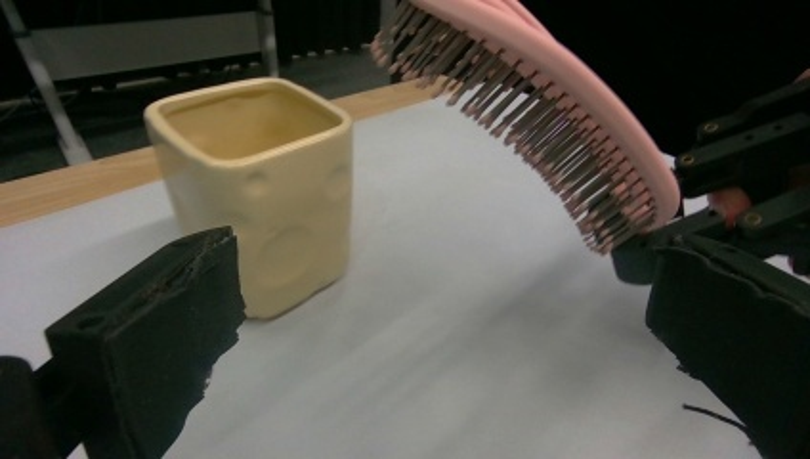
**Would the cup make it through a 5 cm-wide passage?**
Nope.

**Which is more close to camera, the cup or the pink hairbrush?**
The pink hairbrush.

